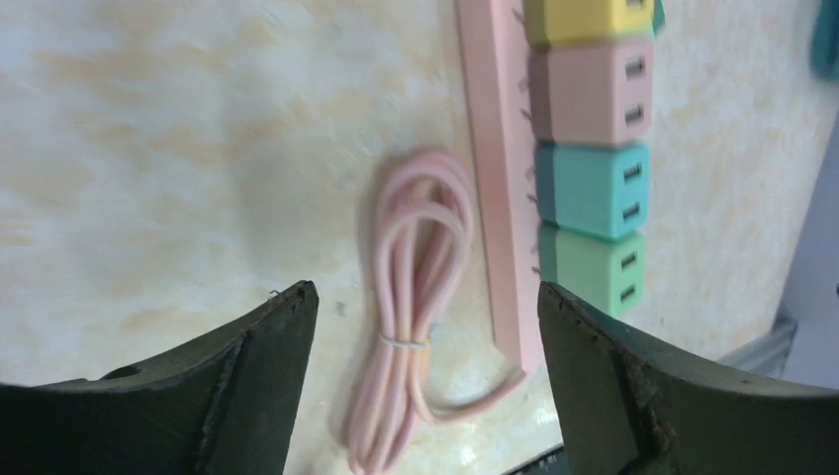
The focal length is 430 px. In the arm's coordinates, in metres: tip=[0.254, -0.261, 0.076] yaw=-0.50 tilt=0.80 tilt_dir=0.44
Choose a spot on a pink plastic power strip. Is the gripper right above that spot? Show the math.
Pink plastic power strip: pixel (494, 40)
Going straight down, the gripper lands at: (354, 249)
Gap right in the picture ≈ 0.054 m
Gap up in the picture ≈ 0.092 m
Picture right, in the arm's axes = (cos(yaw), sin(yaw)) = (cos(-0.50), sin(-0.50)) = (0.878, -0.479)
Picture up, in the arm's axes = (-sin(yaw), cos(yaw)) = (0.479, 0.878)
Move = gap right * picture right + gap up * picture up = 0.054 * (0.878, -0.479) + 0.092 * (0.479, 0.878) = (0.091, 0.055) m
New position = tip + move = (0.254, -0.261) + (0.091, 0.055) = (0.345, -0.206) m
Distance to move = sqrt(0.091^2 + 0.055^2) = 0.106 m
Lined up (within 0.02 m)? 0.106 >= 0.02, so no
